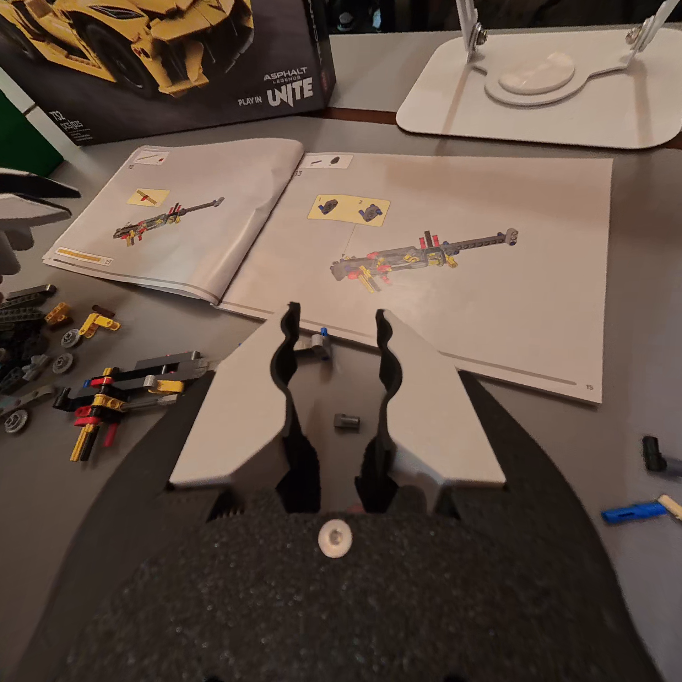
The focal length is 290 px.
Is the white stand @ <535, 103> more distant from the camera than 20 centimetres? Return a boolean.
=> True
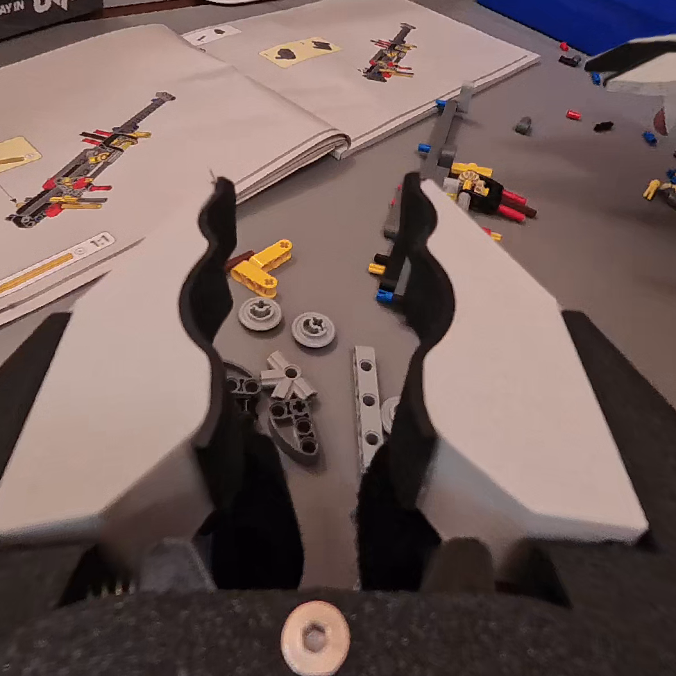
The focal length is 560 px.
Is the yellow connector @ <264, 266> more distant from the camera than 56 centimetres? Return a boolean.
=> False
